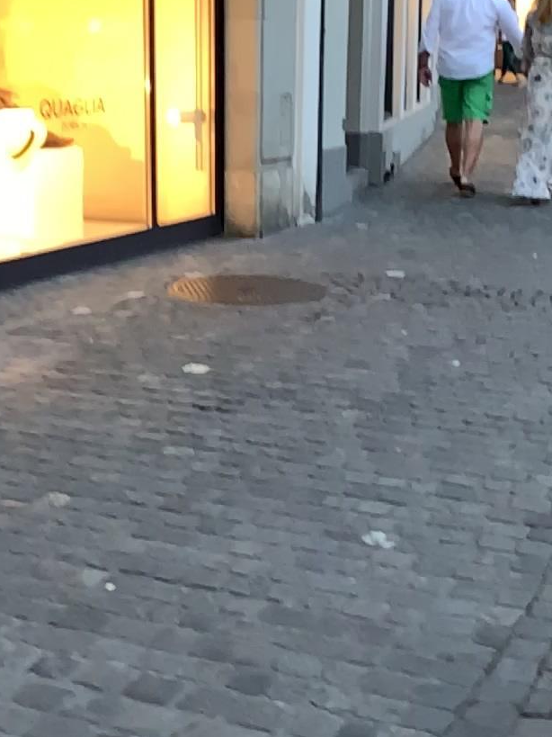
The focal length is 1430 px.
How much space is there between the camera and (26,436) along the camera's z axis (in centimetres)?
452

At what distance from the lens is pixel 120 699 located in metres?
2.89

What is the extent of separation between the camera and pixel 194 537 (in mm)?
3760

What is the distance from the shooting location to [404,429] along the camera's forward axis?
185 inches

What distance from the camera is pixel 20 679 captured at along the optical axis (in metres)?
2.97

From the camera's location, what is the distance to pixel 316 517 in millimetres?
3927

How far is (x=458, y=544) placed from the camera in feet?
12.3
